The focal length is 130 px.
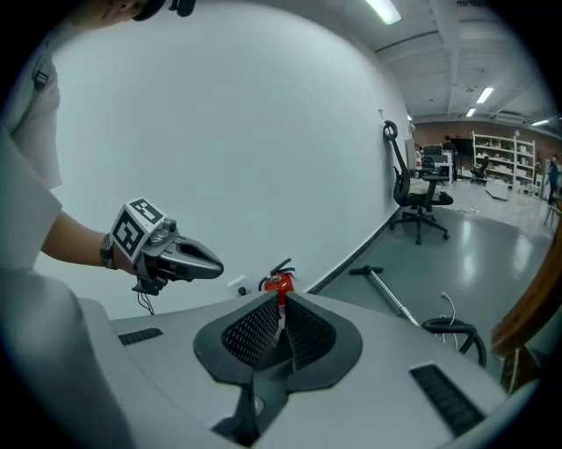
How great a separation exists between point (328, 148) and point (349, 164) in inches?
8.73

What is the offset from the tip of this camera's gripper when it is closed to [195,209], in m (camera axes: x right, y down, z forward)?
(-0.310, -0.110, 0.316)

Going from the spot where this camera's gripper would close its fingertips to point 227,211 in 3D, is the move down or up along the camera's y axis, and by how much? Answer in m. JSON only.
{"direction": "up", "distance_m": 0.104}

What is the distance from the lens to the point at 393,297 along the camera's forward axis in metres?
0.584

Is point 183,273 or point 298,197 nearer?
point 183,273

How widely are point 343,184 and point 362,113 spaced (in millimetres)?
680

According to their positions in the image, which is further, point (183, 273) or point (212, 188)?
point (212, 188)

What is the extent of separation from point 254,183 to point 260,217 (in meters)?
0.141

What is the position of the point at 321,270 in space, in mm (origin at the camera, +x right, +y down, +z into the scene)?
(255, 307, 846)

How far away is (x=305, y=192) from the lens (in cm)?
64.7

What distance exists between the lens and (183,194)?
0.390 metres

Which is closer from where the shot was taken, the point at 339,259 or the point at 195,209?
the point at 195,209

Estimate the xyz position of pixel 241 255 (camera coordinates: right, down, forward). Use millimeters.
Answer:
(-183, 132, 546)

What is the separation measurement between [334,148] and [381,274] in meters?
0.949

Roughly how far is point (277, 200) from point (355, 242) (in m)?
0.781

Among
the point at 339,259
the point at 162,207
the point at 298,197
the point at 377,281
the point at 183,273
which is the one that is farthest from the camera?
the point at 339,259

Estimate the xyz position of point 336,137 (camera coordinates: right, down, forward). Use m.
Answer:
(0.321, -0.533, 0.686)

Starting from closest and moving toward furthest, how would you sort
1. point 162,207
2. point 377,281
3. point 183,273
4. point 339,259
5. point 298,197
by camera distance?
1. point 183,273
2. point 162,207
3. point 298,197
4. point 377,281
5. point 339,259

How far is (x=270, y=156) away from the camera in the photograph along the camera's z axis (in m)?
0.522

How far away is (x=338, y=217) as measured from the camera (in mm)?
822

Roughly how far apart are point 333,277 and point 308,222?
0.527m

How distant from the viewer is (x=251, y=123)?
44.9cm

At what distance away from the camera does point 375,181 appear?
101.5cm

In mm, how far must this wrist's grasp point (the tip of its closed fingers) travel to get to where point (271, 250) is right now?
518

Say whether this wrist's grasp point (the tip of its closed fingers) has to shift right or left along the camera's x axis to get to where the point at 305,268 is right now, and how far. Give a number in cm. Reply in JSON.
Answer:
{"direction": "right", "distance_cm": 13.4}

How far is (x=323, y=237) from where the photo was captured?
2.571 ft

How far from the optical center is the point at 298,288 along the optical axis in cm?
76.4
